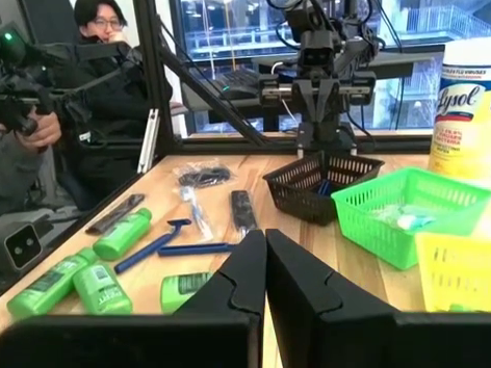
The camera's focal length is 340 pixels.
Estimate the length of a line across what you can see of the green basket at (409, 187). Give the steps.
True size ≈ 16.5 cm
Edges: (348, 238), (487, 190)
Size in the image = √((487 − 348)² + (238 − 190)²) = 147 px
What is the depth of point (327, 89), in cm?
52.0
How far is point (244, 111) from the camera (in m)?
1.012
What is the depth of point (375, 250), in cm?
37.2
